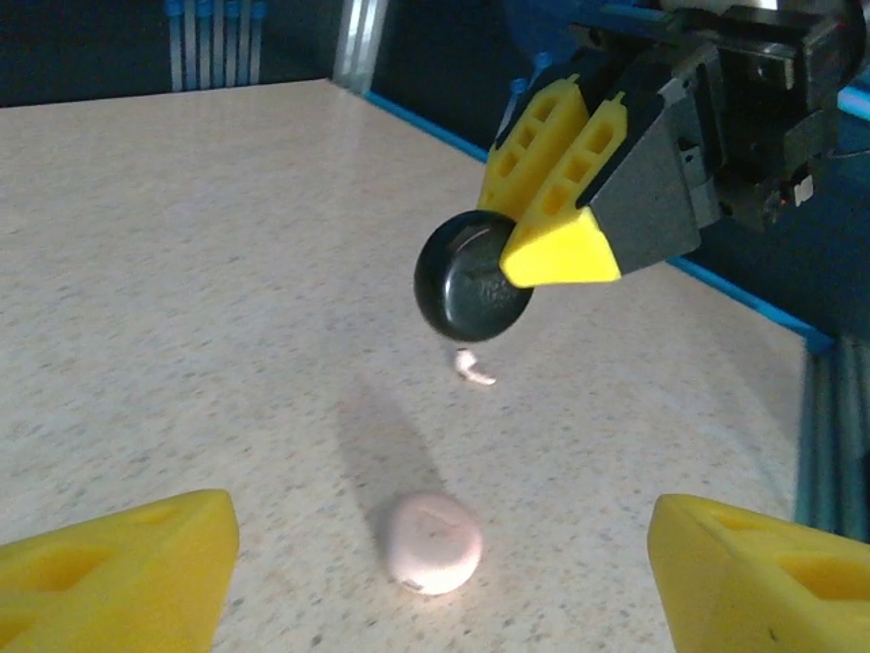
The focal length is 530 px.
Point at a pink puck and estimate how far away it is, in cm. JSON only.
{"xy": [432, 542], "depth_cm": 24.4}
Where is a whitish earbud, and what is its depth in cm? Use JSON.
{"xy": [466, 363], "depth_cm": 36.4}
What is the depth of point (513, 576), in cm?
26.5
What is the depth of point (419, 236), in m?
0.497
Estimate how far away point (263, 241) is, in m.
0.423
